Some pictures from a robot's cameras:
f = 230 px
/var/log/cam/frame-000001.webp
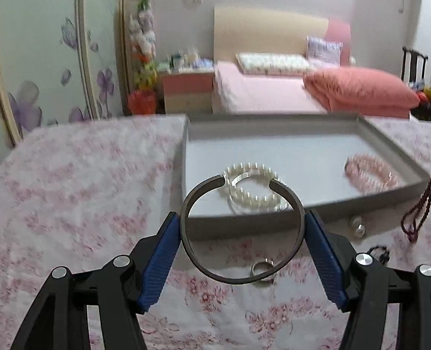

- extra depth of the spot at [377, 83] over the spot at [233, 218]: 0.859 m
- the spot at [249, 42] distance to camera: 1.902 m
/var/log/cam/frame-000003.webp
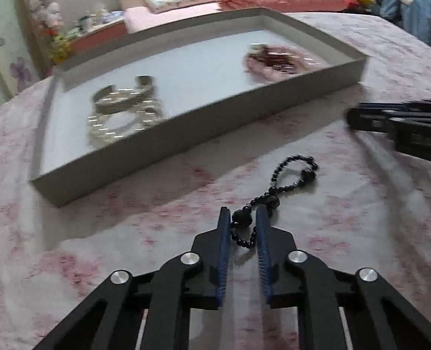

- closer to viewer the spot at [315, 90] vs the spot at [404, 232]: the spot at [404, 232]
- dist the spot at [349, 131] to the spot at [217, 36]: 0.229 m
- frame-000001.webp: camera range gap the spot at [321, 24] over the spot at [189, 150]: 1.452 m
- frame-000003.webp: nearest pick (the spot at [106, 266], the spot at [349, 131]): the spot at [106, 266]
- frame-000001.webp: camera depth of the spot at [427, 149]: 0.333 m
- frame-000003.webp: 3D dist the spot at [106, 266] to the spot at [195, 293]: 0.079 m
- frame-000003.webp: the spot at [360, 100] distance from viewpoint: 0.187 m
